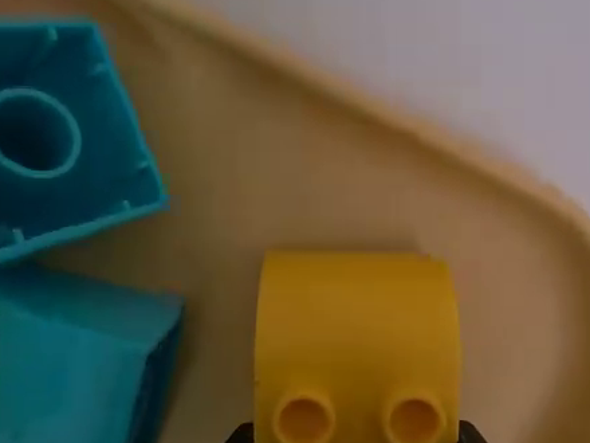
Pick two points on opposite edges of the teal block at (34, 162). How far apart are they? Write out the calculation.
Real size ≈ 3.5 cm
Edges: (34, 22), (34, 251)
Apparent size = 251 − 22 = 229 px
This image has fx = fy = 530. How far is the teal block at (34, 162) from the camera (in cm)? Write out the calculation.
Depth = focal length × real size ÷ apparent size = 530 × 3.5 ÷ 229 = 8.1 cm
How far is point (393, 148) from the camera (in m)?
0.098
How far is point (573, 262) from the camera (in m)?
0.103
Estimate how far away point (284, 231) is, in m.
0.100
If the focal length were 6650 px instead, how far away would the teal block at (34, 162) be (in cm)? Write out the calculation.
Depth = focal length × real size ÷ apparent size = 6650 × 3.5 ÷ 229 = 101.6 cm
